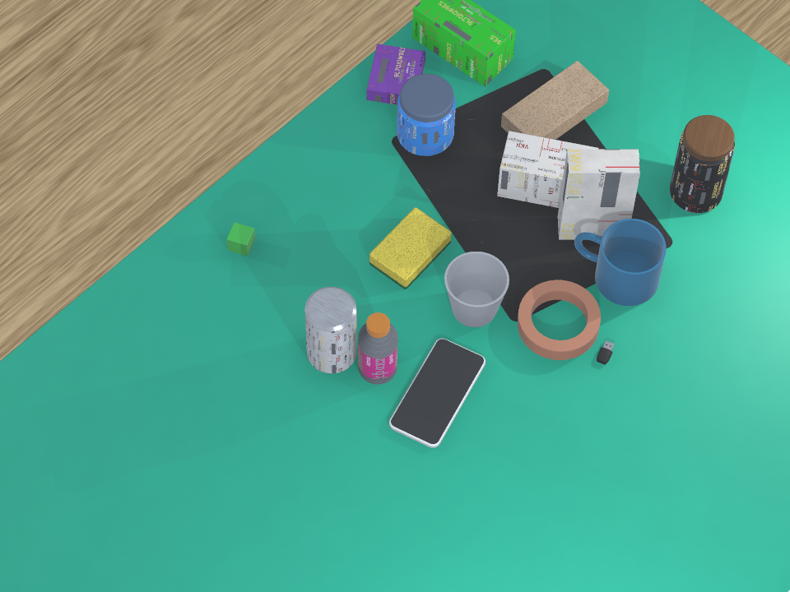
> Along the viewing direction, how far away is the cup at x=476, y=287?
3.05 meters.
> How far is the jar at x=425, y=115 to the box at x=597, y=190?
0.26 meters.
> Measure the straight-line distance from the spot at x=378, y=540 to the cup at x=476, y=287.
0.39 meters.
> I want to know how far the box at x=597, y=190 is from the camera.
2.99 meters.
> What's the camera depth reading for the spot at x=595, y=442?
2.94 meters.
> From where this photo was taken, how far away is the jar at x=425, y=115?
3.08 meters.
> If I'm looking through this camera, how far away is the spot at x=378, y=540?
2.87 meters.
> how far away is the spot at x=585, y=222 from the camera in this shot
3.05 meters.
